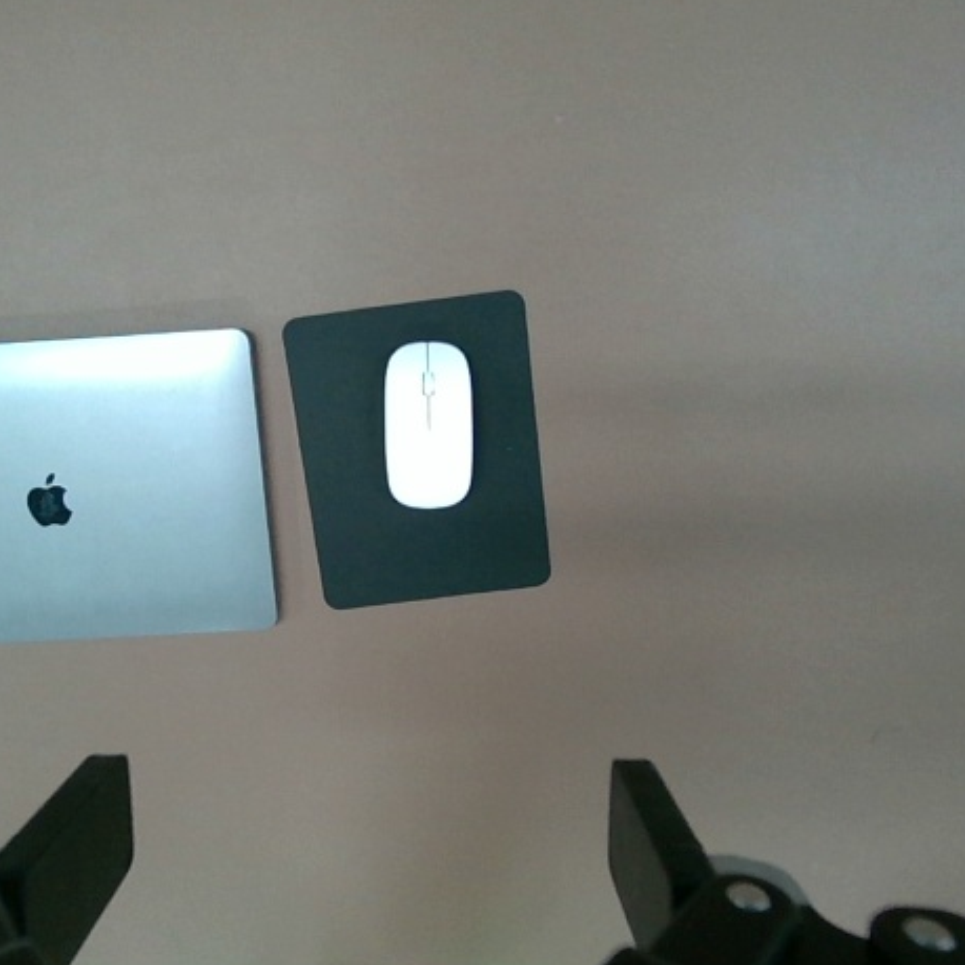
Q1. Give the along-axis distance from the fingertip plane to the white mouse seen at column 429, row 421.
(a) 18 cm
(b) 9 cm
(c) 38 cm
A1. c

Q2. Are the gripper and the white mouse seen at column 429, row 421 aligned to within 3 cm?
(a) Yes
(b) No
A2. b

